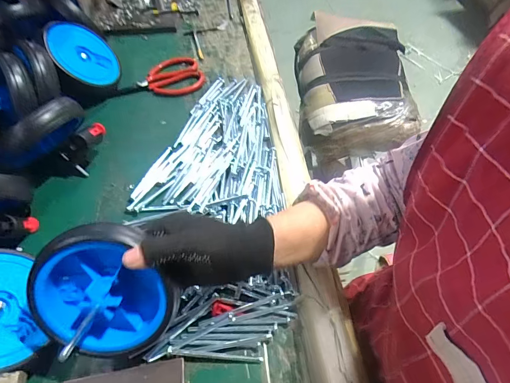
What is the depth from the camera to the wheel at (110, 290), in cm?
32.7
